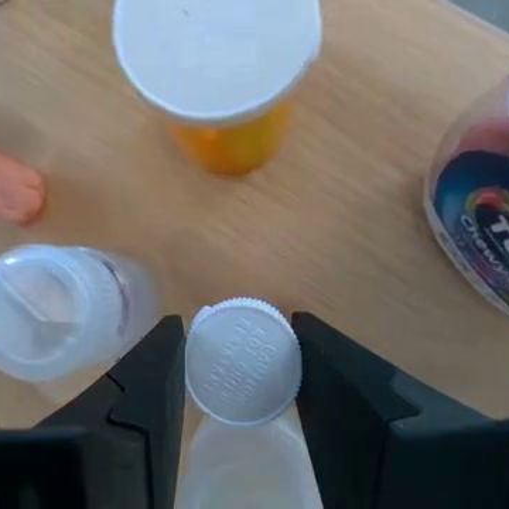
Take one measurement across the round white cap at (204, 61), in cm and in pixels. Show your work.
Actual size ≈ 4.2 cm
Endpoints: (119, 61), (311, 61)
Apparent size = 311 − 119 = 192 px
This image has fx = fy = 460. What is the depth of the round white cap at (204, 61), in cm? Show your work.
Distance from the camera = focal length × actual size ÷ apparent size = 460 × 4.2 ÷ 192 = 10.1 cm
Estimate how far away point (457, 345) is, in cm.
15.1
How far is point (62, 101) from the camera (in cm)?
17.0
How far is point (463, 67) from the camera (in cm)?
15.6
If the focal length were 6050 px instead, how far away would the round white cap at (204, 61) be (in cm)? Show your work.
Distance from the camera = focal length × actual size ÷ apparent size = 6050 × 4.2 ÷ 192 = 132.3 cm
